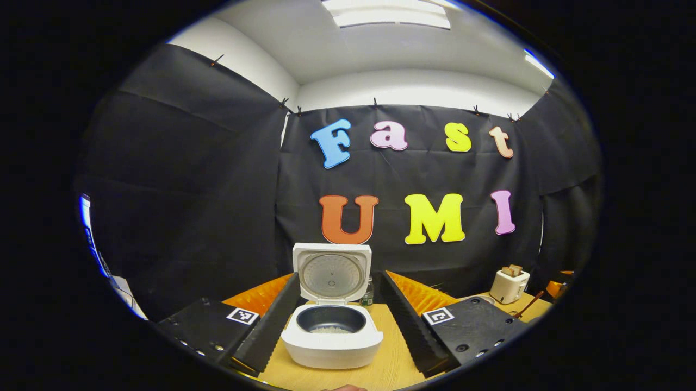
Which object has the greater depth, point (x=289, y=111) or point (x=441, y=133)?
point (x=289, y=111)

Point (x=415, y=161) — depth (m)?
0.907 metres

Does point (x=467, y=100) lie beyond 0.6 metres of the camera? Yes or no?
yes

Depth estimate for point (x=469, y=148), please. Measure in m.
0.830 metres

Can you measure point (x=415, y=161) to point (x=289, y=111) (m)?
0.986 metres

